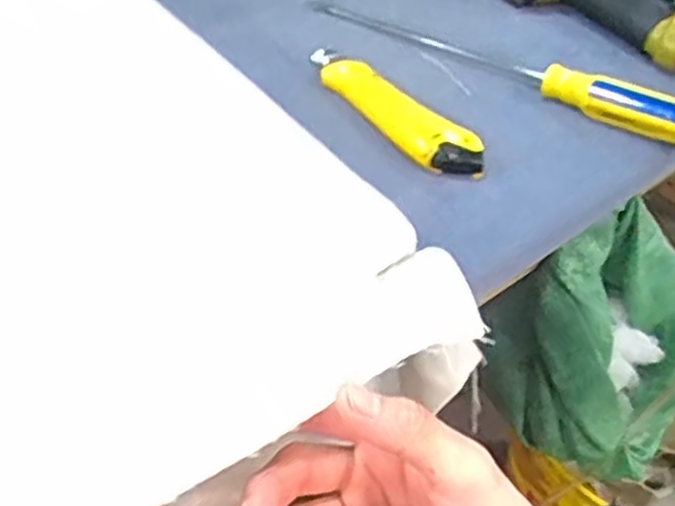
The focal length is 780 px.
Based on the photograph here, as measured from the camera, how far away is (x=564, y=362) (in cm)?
63.7

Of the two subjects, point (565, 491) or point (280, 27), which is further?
point (565, 491)

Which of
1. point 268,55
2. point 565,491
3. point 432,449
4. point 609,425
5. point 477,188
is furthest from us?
point 565,491

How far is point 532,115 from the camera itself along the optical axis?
0.530m

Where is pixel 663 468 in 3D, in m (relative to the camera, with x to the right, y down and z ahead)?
(0.407, 0.271, 0.934)

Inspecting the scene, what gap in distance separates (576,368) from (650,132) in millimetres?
227

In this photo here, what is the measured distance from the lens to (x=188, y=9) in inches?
23.64

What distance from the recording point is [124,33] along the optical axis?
1.690 ft

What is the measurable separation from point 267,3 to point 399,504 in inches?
16.05

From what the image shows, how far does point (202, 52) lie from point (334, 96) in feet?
0.308

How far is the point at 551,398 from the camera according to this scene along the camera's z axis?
2.222 ft

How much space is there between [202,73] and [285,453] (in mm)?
251

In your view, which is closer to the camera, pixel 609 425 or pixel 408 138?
pixel 408 138

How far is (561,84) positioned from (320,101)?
165 millimetres

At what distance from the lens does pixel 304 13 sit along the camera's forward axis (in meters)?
0.608

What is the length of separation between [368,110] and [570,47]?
0.178 metres

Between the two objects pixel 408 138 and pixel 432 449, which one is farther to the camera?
pixel 408 138

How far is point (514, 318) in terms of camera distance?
0.658 metres

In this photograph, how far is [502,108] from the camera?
0.529m

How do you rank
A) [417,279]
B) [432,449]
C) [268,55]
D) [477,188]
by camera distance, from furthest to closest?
[268,55], [477,188], [417,279], [432,449]

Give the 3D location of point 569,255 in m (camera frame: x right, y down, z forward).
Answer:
(0.182, 0.002, 0.598)

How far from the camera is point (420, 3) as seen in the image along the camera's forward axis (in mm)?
618

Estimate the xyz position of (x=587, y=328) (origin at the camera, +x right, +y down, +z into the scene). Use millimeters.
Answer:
(203, 62, 616)
